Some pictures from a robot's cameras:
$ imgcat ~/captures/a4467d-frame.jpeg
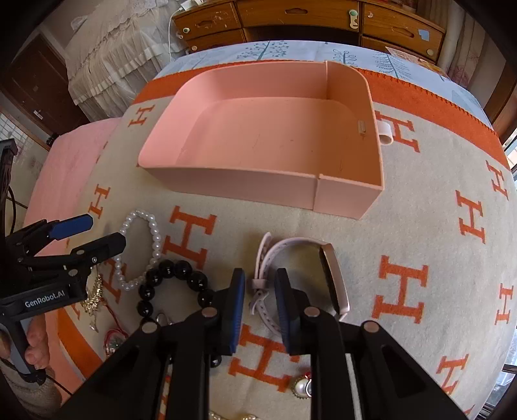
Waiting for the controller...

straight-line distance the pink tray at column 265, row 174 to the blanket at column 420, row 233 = 12.7 centimetres
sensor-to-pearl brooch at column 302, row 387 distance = 9.9 centimetres
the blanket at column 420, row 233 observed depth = 11.5 centimetres
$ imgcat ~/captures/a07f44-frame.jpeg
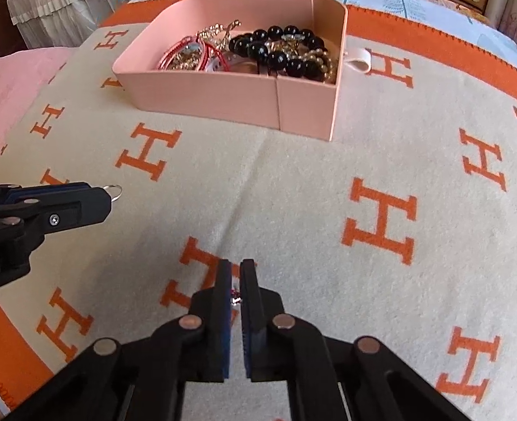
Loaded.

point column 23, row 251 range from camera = 6.2 centimetres
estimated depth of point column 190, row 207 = 17.2 centimetres
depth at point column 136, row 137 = 20.2 centimetres
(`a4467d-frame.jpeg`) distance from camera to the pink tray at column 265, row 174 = 10.6 centimetres
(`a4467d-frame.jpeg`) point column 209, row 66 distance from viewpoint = 24.5 centimetres
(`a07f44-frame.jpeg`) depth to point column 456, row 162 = 16.2 centimetres
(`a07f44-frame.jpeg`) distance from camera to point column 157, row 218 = 17.2 centimetres
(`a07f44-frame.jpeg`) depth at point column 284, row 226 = 16.1 centimetres
